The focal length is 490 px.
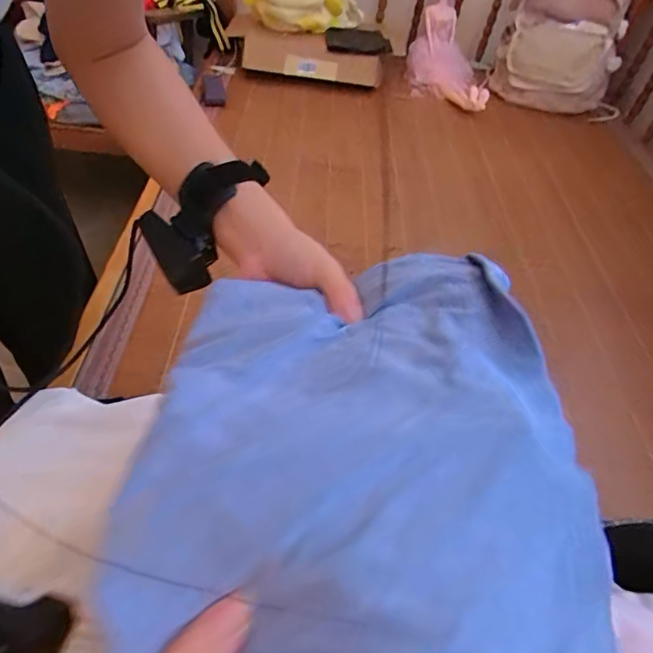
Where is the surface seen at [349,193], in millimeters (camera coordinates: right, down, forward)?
(46, -275, 1039)

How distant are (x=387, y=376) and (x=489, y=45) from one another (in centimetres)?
160.1

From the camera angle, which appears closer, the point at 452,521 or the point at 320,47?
the point at 452,521

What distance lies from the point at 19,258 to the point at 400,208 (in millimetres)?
730

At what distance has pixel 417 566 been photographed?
0.169m

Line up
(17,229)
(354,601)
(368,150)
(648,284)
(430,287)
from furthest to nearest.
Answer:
(368,150) → (648,284) → (17,229) → (430,287) → (354,601)

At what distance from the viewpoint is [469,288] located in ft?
0.892

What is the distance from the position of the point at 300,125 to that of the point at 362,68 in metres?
0.281

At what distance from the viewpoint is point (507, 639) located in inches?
6.37

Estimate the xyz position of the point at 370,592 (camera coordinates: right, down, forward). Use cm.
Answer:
(1.5, 9.0, 16.4)

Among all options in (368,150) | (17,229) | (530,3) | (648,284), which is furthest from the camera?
(530,3)

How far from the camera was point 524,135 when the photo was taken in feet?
4.314

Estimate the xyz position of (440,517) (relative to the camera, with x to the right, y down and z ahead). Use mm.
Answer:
(41, 70, 181)

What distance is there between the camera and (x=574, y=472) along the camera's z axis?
205 millimetres

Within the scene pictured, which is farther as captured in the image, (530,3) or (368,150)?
(530,3)

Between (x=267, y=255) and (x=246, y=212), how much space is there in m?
0.037

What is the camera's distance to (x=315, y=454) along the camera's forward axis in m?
0.199

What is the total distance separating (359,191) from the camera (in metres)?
1.025

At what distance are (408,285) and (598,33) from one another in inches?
52.92

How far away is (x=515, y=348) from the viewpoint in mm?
245

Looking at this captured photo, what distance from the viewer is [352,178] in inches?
41.18

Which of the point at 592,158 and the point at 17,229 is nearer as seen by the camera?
the point at 17,229

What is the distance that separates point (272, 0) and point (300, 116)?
38.3 cm
